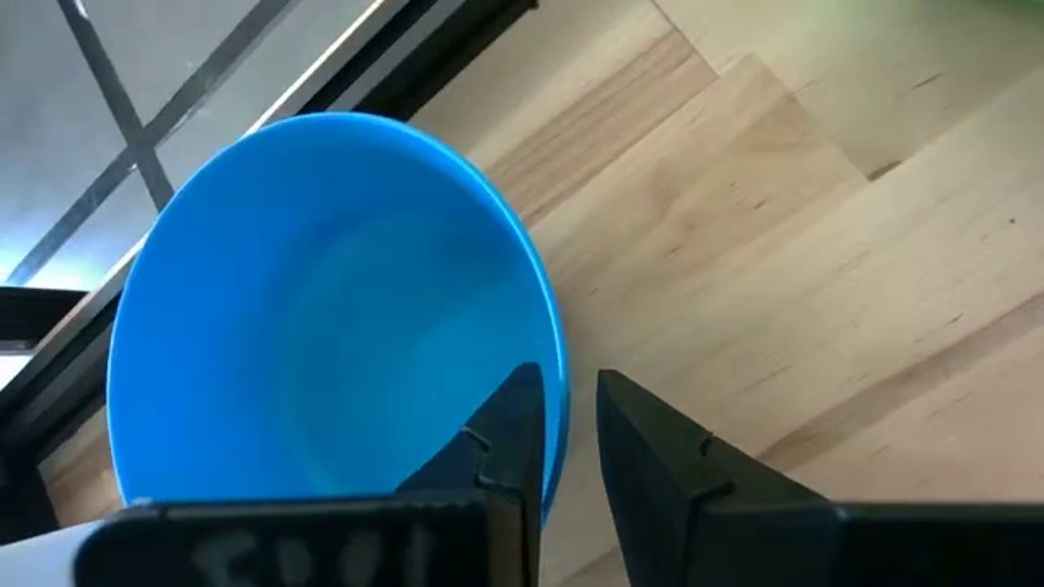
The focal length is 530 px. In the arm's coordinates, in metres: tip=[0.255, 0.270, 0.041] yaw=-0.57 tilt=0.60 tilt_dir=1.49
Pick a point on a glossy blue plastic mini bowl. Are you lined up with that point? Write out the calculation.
Glossy blue plastic mini bowl: pixel (328, 310)
Going straight down, the gripper lands at: (600, 390)
Gap right in the image ≈ -0.079 m
Gap up in the image ≈ 0.024 m
Image right, in the arm's axes = (cos(yaw), sin(yaw)) = (cos(-0.57), sin(-0.57)) = (0.842, -0.540)
Image up, in the arm's axes = (-sin(yaw), cos(yaw)) = (0.540, 0.842)
Move = gap right × image right + gap up × image up = -0.079 × (0.842, -0.540) + 0.024 × (0.540, 0.842) = (-0.054, 0.063) m
New position = tip + move = (0.255, 0.270) + (-0.054, 0.063) = (0.201, 0.333) m
Length of the move = √((-0.054)² + 0.063²) = 0.083 m
Lined up (within 0.02 m)? 0.083 ≥ 0.02, so no
